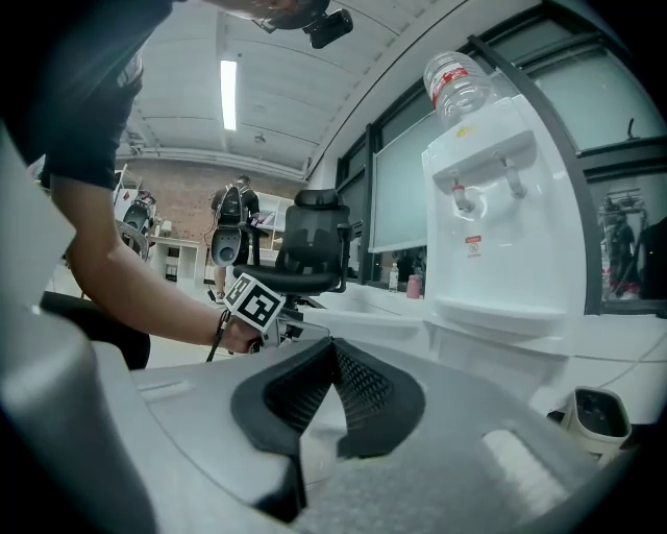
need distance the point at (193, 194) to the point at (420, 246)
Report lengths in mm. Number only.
3937

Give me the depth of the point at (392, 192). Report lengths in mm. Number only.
1444

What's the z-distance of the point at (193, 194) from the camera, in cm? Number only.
241.5

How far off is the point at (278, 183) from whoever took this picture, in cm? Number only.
316.6

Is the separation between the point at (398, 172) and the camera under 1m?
No.

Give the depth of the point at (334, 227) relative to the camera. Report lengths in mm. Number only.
1137

